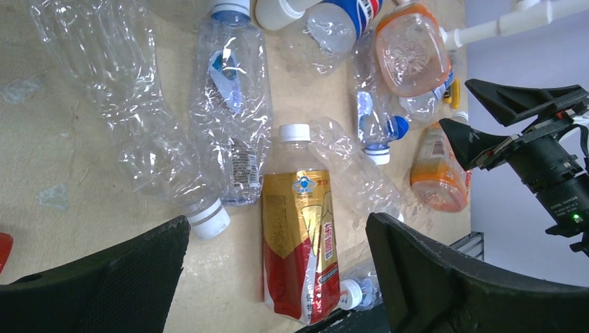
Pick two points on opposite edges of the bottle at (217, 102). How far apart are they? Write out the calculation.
Real size ≈ 7.1 cm
Edge pixels: (189, 102), (271, 102)
Size in the image = 271 - 189 = 82 px
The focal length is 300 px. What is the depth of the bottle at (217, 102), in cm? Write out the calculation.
Depth = focal length * real size / size in the image = 300 * 7.1 / 82 = 26.0 cm
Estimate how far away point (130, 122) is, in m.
0.197
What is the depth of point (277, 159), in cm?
28.3
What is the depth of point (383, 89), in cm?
38.4
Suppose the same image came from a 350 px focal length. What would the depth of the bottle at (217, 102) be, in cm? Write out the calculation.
Depth = focal length * real size / size in the image = 350 * 7.1 / 82 = 30.3 cm
